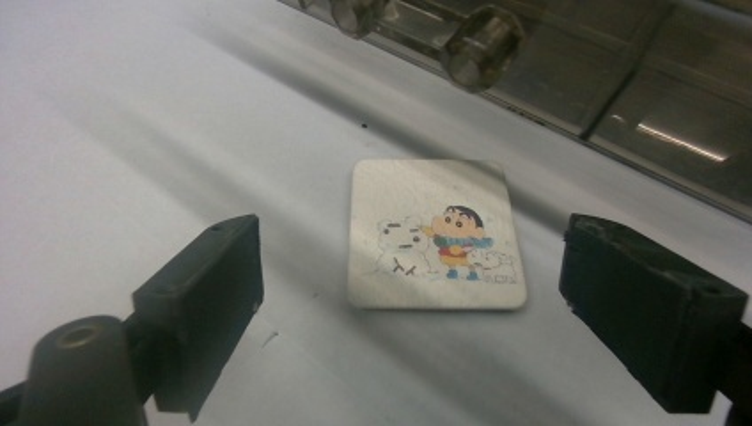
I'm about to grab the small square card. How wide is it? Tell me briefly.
The span of the small square card from edge to edge is 5.7 cm.
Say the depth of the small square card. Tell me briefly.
Measured from the camera, the small square card is 12.9 cm away.
